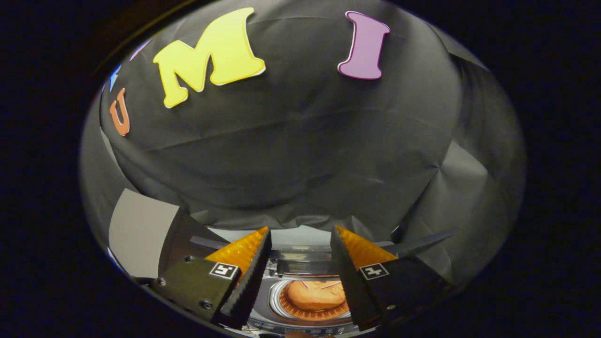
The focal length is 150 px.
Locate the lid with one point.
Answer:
(300, 267)

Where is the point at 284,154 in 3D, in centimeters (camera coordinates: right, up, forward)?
(-7.0, 8.5, 53.5)

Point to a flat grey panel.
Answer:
(141, 230)

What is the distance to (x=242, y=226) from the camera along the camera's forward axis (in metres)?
0.963

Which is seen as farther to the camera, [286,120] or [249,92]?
[286,120]

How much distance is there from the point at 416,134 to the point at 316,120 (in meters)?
0.356

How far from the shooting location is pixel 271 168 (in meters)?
0.589

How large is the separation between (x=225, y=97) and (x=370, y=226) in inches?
39.71

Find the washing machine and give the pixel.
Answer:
(281, 307)

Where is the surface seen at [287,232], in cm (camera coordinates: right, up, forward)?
(-11.7, -45.3, 99.0)

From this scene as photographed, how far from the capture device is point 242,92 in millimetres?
322

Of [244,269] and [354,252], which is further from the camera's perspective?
[354,252]

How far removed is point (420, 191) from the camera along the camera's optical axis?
1.689 feet

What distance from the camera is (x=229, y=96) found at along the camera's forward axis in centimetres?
32.3

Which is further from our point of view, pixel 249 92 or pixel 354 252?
pixel 249 92

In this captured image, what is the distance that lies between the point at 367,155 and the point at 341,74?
1.175 ft

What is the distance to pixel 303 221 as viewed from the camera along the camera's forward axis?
3.293 ft

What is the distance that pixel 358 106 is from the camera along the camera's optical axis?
0.411m

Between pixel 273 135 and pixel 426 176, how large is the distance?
599 mm

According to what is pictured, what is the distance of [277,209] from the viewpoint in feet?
2.937
